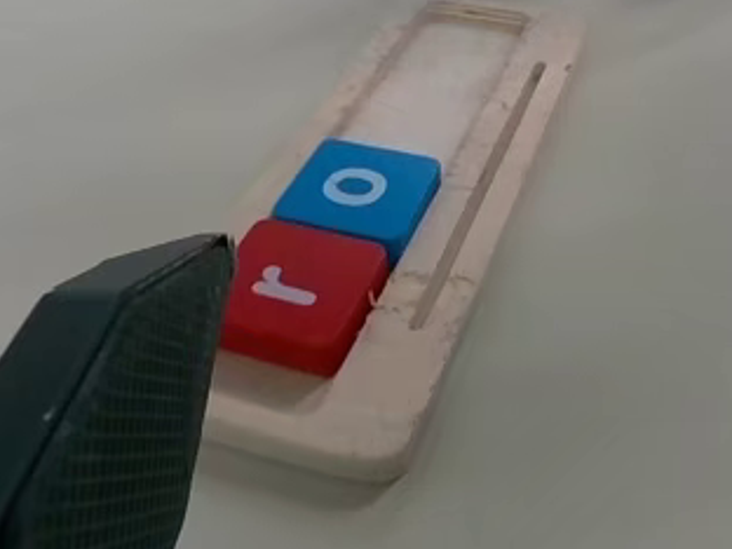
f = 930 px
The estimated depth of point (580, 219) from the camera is 0.219 meters.
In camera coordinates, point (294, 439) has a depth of 0.172 meters.
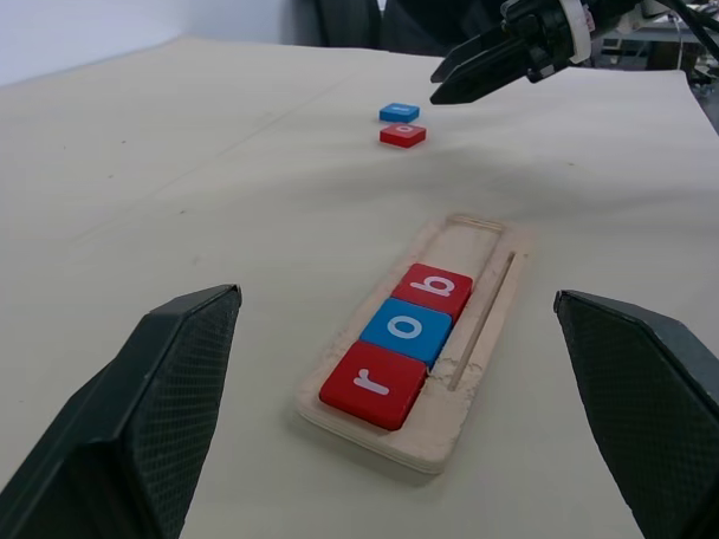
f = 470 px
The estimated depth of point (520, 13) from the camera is 0.287 meters.
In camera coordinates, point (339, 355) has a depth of 0.185 meters.
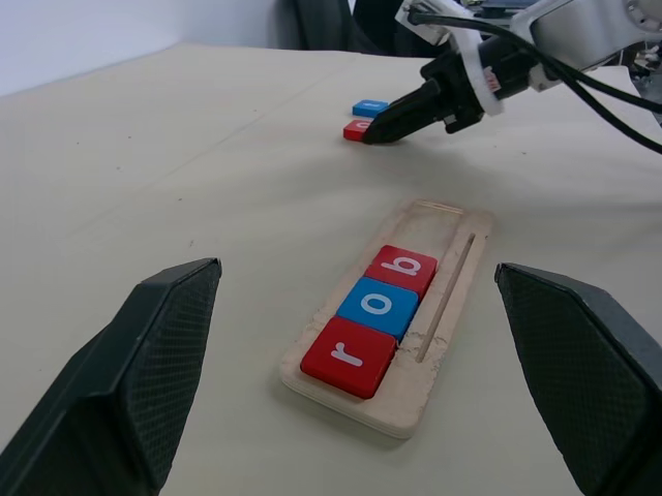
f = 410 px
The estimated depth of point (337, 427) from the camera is 0.157 meters.
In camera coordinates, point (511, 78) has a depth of 0.278 meters.
